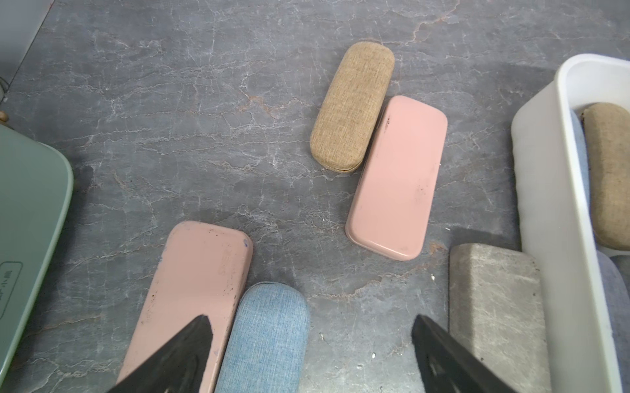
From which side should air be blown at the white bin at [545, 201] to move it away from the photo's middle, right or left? left
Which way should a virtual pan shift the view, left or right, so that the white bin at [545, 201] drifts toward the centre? right
